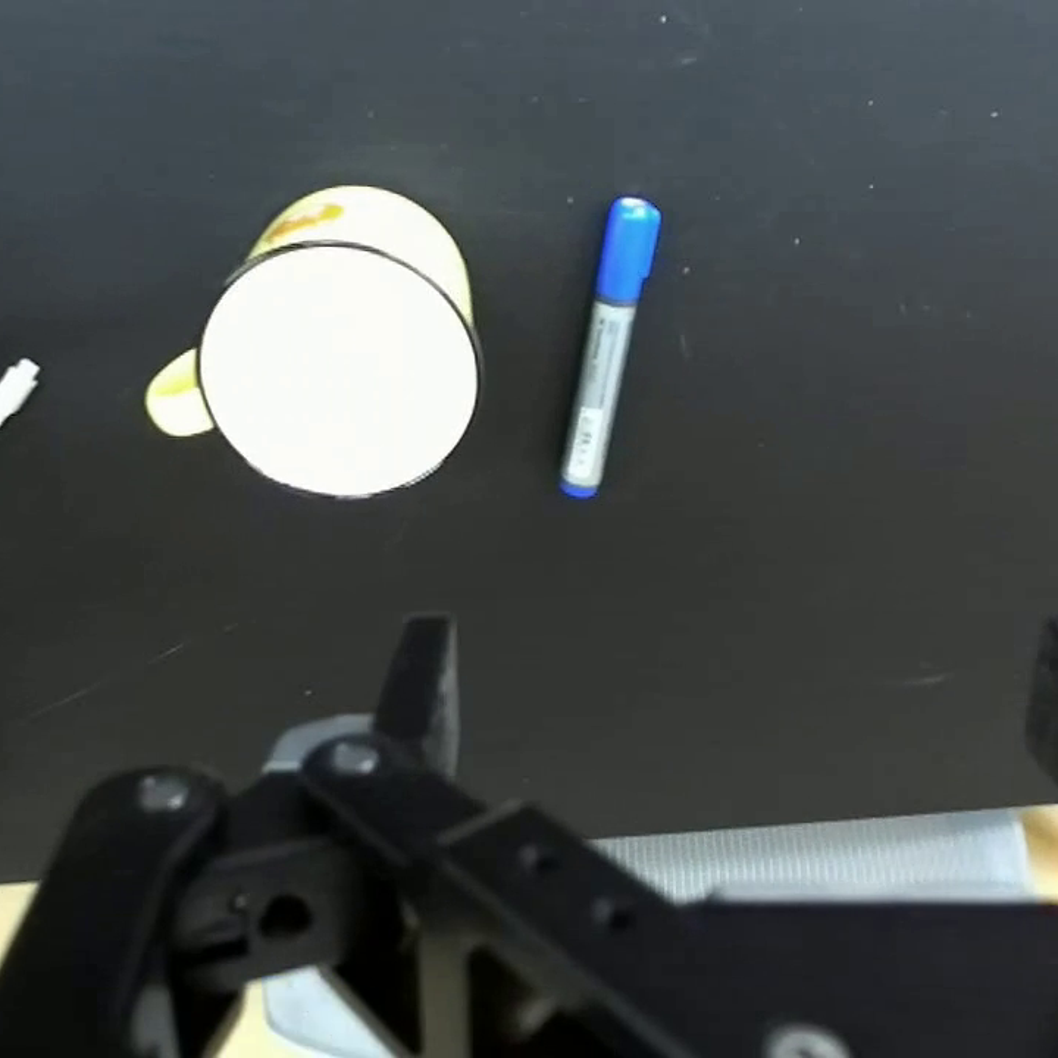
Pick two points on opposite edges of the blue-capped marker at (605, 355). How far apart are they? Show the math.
Actual size ≈ 13.2 cm
Edges: (575, 497), (639, 198)
Size in pixels = √((639 − 575)² + (497 − 198)²) = 306 px
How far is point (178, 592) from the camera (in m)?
0.517
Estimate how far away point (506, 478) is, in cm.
49.4
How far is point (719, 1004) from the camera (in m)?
0.073
